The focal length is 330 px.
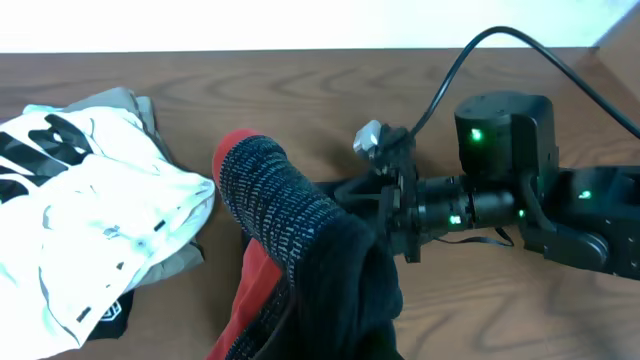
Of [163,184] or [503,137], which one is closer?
[503,137]

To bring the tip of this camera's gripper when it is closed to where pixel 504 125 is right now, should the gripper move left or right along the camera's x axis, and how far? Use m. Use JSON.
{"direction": "right", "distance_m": 0.143}

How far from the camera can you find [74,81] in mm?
511

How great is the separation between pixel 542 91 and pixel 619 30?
314 mm

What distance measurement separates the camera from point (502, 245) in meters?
0.504

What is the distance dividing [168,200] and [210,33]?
37.1cm

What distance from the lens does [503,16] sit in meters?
0.713

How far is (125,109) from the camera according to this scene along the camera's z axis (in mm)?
428

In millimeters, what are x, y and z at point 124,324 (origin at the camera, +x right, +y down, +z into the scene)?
(-215, 156, 349)

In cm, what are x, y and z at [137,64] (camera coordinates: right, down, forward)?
(-31.8, -19.9, 55.3)

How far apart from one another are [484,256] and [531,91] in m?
0.456

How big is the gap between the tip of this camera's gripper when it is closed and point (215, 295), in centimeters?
33.8

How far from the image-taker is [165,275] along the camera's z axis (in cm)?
37.3

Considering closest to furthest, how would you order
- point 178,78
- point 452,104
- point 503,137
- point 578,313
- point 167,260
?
point 503,137, point 167,260, point 578,313, point 178,78, point 452,104

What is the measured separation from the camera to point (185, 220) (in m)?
0.349

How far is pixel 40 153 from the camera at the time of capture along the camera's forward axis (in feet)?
1.067

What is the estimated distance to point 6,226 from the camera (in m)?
0.277

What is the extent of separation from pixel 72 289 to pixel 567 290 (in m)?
0.629

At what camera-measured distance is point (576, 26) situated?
0.800m

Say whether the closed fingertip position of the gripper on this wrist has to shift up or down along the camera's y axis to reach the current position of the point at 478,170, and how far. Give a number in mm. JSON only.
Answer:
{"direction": "up", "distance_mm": 43}

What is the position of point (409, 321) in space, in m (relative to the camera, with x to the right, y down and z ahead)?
(0.113, 0.182, 0.418)

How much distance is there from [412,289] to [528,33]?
71.5cm

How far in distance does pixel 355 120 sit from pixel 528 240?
36.5cm

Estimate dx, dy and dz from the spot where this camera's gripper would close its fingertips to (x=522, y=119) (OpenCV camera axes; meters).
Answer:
(0.152, -0.080, 0.148)

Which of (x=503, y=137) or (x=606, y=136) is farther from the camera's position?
(x=606, y=136)

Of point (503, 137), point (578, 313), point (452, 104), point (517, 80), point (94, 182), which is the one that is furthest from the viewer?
point (517, 80)

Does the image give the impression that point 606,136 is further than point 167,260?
Yes
